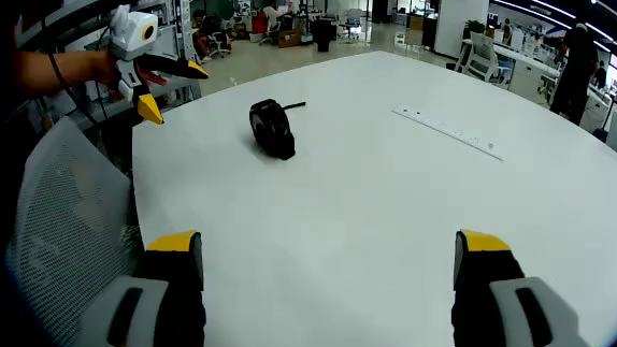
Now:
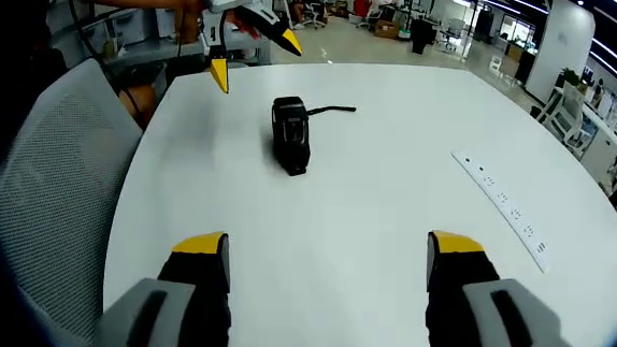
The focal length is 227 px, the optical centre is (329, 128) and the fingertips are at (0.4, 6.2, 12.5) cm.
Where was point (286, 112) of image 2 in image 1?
[268, 111]
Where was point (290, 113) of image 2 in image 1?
[271, 111]
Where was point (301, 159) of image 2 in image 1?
[289, 144]
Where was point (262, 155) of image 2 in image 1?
[253, 155]
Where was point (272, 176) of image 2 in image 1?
[271, 166]
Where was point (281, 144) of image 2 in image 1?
[270, 138]
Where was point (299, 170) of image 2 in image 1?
[290, 154]
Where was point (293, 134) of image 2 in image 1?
[281, 126]
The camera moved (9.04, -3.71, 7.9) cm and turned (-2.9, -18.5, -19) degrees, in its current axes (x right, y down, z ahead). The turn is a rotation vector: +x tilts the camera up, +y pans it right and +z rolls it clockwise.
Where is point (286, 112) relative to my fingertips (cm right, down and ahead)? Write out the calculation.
Same point in image 1: (268, 111)
Lens distortion: small
Without the rotation = (268, 111) rotated by (2.9, 18.5, 19) degrees = (352, 94)
Parallax in x = 352 - 286 = 66 px
Pixels from centre = 352 - 329 = 23 px
Depth = (focal length × move right - pixels from centre × move ahead) / parallax = (227 × 9.04 - 23 × 7.9) / 66 = (2052.08 - 181.7) / 66 = 1870.38 / 66 = 28.3 cm
Right of the camera = (x - centre x) × depth / focal length = (286 - 329) × 28.3 / 227 = -5.4 cm
Down from the camera = (y - centre y) × depth / focal length = (112 - 128) × 28.3 / 227 = -2.0 cm
From the fingertips = (right, down, depth) - fingertips = (-5.4, -2.0, 28.3) - (0.4, 6.2, 12.5) = (-5.8, -8.2, 15.8) cm
Between the fingers? no
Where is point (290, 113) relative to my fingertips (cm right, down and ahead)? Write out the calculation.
Same point in image 1: (271, 111)
Lens distortion: small
Without the rotation = (271, 111) rotated by (2.9, 18.5, 19) degrees = (355, 94)
Parallax in x = 355 - 290 = 65 px
Pixels from centre = 355 - 329 = 26 px
Depth = (focal length × move right - pixels from centre × move ahead) / parallax = (227 × 9.04 - 26 × 7.9) / 65 = (2052.08 - 205.4) / 65 = 1846.68 / 65 = 28.4 cm
Right of the camera = (x - centre x) × depth / focal length = (290 - 329) × 28.4 / 227 = -4.9 cm
Down from the camera = (y - centre y) × depth / focal length = (113 - 128) × 28.4 / 227 = -1.9 cm
From the fingertips = (right, down, depth) - fingertips = (-4.9, -1.9, 28.4) - (0.4, 6.2, 12.5) = (-5.3, -8.1, 15.9) cm
Between the fingers? no
